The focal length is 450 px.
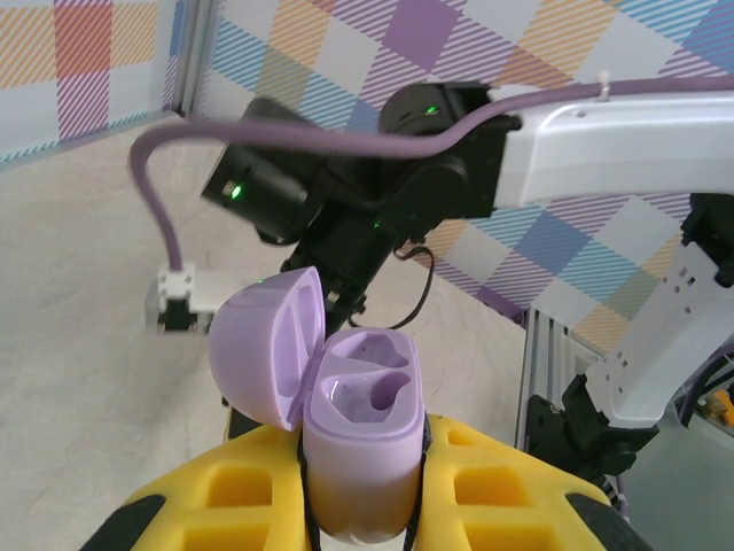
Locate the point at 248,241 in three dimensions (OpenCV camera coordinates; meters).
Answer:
(-0.156, -0.049, 0.626)

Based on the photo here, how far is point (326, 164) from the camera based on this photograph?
0.821ft

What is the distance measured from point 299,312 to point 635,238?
748 millimetres

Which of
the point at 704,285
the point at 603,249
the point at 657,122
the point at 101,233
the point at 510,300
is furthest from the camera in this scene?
the point at 510,300

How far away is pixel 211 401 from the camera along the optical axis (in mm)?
440

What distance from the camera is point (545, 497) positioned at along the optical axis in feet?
0.198

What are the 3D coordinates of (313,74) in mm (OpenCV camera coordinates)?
(-77, -334, 739)

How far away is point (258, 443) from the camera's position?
76 millimetres

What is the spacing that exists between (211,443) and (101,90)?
0.546 m

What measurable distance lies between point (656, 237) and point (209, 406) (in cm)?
67.2

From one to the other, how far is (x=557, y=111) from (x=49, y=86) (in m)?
0.625

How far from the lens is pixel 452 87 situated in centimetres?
26.3

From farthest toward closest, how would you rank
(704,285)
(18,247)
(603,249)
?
(603,249), (18,247), (704,285)

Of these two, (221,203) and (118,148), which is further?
(118,148)

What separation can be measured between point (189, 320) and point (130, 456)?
0.596 feet

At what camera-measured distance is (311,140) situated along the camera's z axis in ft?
0.721

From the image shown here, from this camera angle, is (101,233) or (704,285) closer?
(704,285)

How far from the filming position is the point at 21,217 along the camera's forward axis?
500 mm

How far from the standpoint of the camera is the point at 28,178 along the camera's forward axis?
54.3cm

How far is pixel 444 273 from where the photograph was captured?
0.838m

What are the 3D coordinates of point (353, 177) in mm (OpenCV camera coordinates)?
(-4, -57, 256)

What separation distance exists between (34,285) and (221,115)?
50.1 cm

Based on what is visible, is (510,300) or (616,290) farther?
(510,300)
